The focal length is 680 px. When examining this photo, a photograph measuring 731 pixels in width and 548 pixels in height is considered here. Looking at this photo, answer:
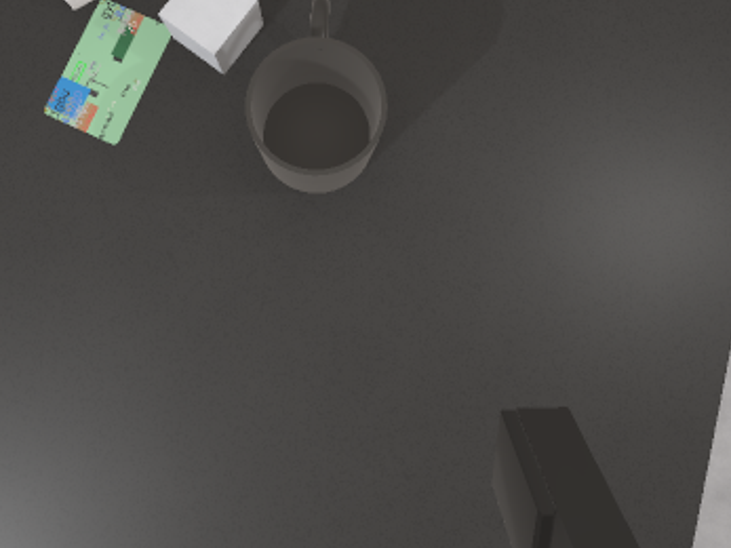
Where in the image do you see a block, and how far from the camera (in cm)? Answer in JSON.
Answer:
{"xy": [211, 17], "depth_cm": 38.0}

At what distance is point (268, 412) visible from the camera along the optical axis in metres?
0.428

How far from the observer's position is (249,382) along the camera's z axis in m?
0.427

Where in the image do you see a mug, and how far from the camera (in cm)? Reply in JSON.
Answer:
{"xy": [317, 108], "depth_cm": 42.4}

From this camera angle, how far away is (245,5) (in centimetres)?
38.1

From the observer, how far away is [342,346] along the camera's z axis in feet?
1.415

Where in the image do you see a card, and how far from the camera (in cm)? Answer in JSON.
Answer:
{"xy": [108, 70], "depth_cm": 41.7}

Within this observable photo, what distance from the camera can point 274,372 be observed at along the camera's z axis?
1.405 feet
